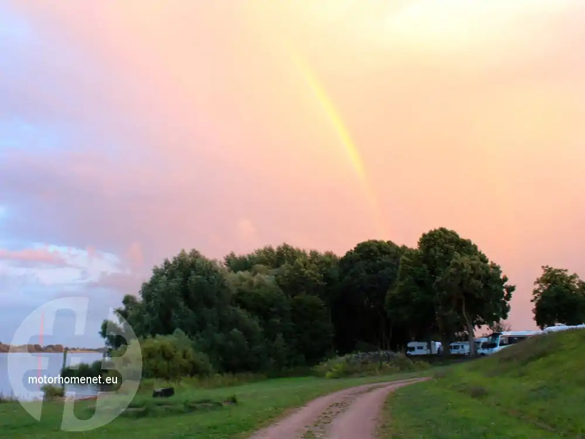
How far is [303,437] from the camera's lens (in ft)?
51.9

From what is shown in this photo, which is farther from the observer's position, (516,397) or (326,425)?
(516,397)

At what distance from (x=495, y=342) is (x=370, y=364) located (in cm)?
2398

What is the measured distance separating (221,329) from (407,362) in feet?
58.8

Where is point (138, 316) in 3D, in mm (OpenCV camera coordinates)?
(-14309, 8987, 54469)

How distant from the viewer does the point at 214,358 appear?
174 ft

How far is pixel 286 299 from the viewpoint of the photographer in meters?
72.0

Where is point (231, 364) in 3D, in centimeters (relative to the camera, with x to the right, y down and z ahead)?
(-581, 1389, 5628)

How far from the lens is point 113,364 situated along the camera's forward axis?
37.0 meters

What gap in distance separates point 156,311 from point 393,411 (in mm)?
35579

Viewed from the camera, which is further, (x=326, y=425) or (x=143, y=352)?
(x=143, y=352)

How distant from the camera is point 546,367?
95.2ft

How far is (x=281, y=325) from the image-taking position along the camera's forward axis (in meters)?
68.6

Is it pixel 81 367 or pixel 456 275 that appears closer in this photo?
pixel 81 367

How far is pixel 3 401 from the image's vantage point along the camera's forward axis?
29.6 metres

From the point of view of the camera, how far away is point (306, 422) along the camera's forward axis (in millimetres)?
19016

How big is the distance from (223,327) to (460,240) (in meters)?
31.3

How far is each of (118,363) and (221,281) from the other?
21.8 metres

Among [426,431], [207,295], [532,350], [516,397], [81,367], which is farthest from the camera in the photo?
[207,295]

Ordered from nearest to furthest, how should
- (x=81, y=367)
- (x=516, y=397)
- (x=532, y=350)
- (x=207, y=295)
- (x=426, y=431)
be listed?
(x=426, y=431), (x=516, y=397), (x=532, y=350), (x=81, y=367), (x=207, y=295)

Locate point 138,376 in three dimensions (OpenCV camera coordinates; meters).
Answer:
(-9.41, 9.63, 35.97)

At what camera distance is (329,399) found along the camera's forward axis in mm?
27172

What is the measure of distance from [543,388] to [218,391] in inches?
762
